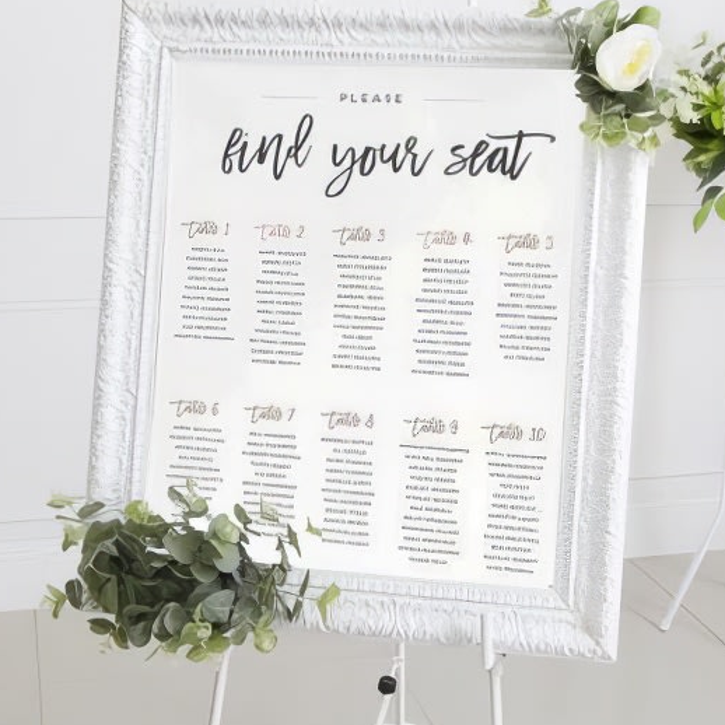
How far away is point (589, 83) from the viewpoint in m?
1.87

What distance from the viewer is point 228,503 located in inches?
76.5

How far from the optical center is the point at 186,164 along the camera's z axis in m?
1.98

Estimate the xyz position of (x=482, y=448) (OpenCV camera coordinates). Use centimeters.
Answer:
(17, 12, 190)

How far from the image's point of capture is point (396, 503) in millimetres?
1911

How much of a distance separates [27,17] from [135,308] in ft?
4.71

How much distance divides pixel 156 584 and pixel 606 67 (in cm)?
91

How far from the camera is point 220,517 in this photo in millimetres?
1797

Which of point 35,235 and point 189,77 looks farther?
point 35,235

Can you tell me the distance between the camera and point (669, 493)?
12.3 feet

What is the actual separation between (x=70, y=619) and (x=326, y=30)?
6.17 ft

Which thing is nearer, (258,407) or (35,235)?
(258,407)

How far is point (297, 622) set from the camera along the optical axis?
74.3 inches

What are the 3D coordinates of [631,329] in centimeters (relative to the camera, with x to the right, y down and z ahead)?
(37, -4, 186)

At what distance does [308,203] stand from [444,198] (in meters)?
0.20

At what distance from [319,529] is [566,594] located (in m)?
0.35

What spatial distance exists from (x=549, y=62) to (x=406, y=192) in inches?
10.6

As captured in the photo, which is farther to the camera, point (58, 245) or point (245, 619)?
point (58, 245)

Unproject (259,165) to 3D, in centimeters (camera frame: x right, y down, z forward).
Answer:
(-15, -28, 197)

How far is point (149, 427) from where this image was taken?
6.47ft

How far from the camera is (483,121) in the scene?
1.92m
